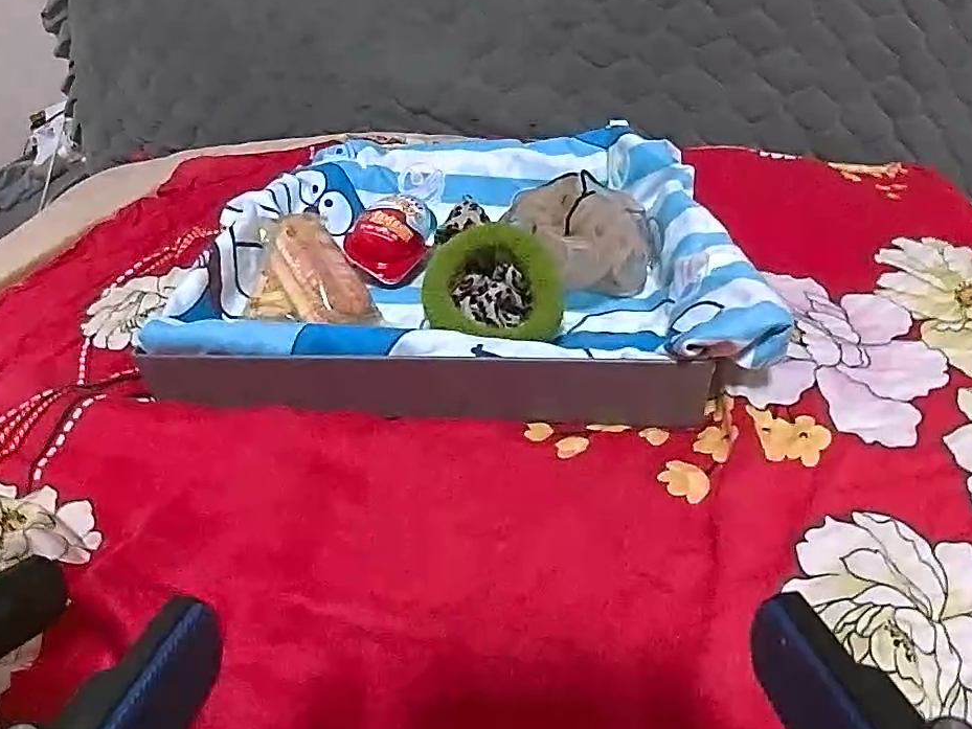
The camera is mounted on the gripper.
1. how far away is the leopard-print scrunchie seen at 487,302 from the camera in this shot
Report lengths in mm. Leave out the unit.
335
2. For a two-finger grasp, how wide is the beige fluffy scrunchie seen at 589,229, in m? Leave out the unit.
0.082
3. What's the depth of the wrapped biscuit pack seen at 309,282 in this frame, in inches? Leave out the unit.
13.2
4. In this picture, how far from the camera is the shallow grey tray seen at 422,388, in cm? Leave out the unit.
29.9
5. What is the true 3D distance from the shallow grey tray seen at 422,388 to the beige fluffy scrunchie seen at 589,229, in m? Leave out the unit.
0.132
